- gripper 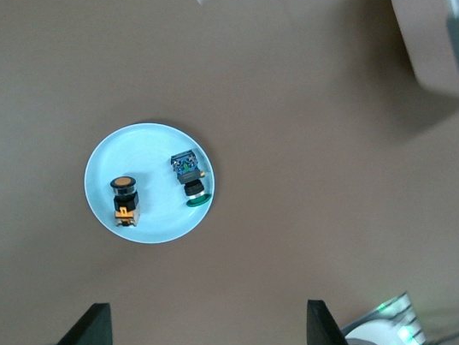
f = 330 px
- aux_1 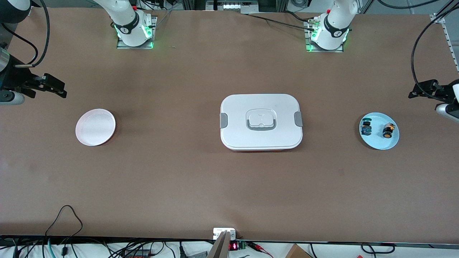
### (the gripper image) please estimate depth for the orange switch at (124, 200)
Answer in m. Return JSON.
{"answer_m": 0.465}

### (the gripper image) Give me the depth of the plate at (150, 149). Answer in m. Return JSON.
{"answer_m": 0.483}

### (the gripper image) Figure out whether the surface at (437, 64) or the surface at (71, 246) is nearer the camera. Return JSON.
{"answer": "surface at (437, 64)"}

